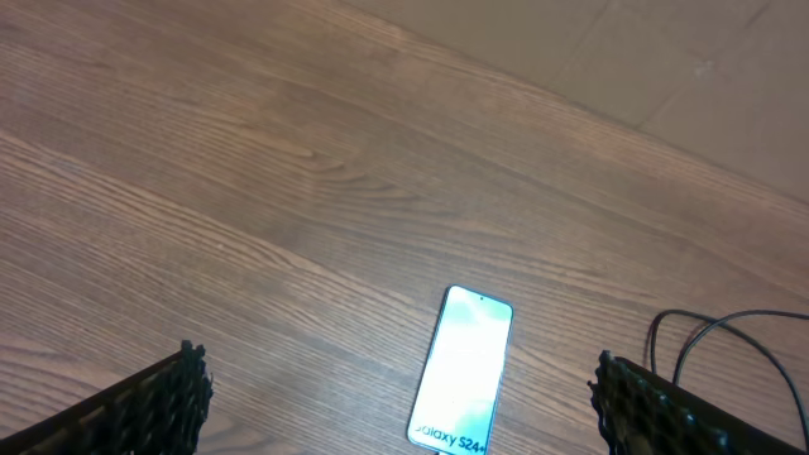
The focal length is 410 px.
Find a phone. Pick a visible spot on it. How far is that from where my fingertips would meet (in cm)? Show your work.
Where the fingertips would meet: at (401, 373), depth ≈ 9.5 cm
Phone: at (450, 425), depth ≈ 38.5 cm
Ahead = object depth - fingertip depth = 38.5 - 9.5 = 29.0 cm
Right of the fingertips ≈ 4.3 cm
Down from the fingertips ≈ 15.2 cm
Distance = √(ahead² + right² + down²) = √(29.0² + 4.3² + 15.2²) = 33.0 cm
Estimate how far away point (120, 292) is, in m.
0.38
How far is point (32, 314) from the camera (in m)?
0.36
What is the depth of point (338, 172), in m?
0.48
